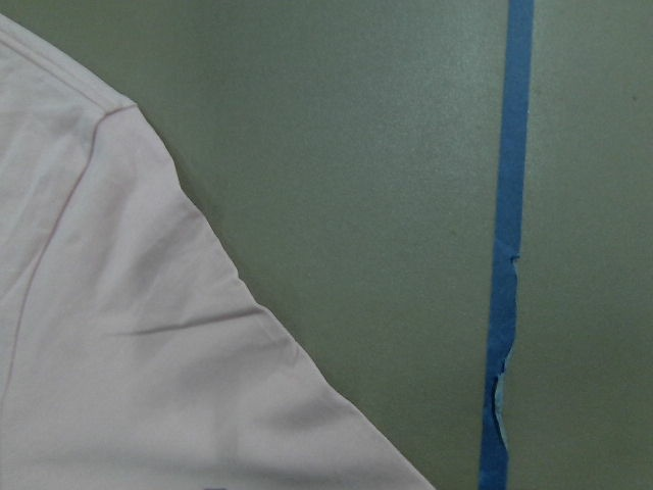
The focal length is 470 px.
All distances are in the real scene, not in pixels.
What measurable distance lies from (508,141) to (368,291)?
0.08m

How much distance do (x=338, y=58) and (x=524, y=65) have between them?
0.08m

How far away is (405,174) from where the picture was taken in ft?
0.62

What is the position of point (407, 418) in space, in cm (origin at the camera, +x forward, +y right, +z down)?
(17.6, 3.0, 6.5)

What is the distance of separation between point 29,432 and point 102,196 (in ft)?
0.32

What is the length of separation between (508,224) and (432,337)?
53mm

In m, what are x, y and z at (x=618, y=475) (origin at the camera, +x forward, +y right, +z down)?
(0.168, 0.104, 0.083)

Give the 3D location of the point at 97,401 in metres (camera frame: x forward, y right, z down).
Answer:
(0.186, -0.091, 0.062)

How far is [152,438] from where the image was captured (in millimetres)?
182

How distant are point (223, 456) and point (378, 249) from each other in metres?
0.10

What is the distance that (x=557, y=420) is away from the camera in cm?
17.2

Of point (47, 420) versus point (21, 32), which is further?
point (21, 32)

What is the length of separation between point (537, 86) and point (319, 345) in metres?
0.14

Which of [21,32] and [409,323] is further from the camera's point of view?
[21,32]

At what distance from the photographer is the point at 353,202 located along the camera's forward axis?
0.19 meters

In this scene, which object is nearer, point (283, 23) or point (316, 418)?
point (316, 418)

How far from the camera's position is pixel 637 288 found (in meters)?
0.18

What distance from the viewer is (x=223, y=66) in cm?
20.2

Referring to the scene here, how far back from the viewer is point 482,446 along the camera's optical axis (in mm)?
173

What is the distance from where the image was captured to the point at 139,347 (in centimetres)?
18.8

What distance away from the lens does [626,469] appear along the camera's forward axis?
0.551ft
